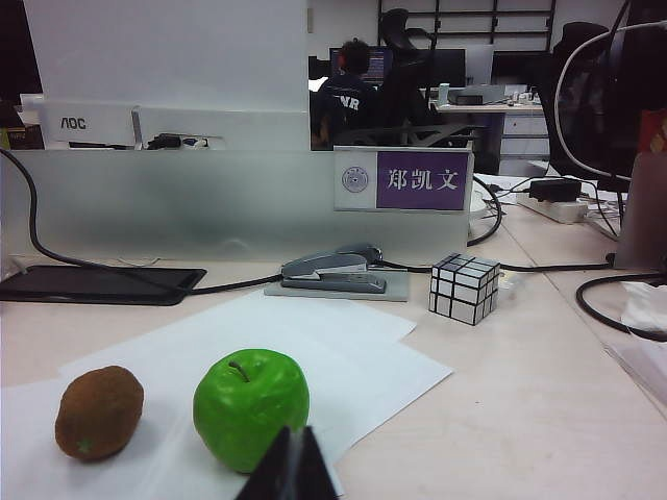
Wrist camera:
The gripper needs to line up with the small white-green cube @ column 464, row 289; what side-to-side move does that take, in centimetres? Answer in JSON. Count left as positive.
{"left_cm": -13.8}
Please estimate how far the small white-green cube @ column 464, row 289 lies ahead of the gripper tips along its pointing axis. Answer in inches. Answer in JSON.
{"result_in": 14.1}
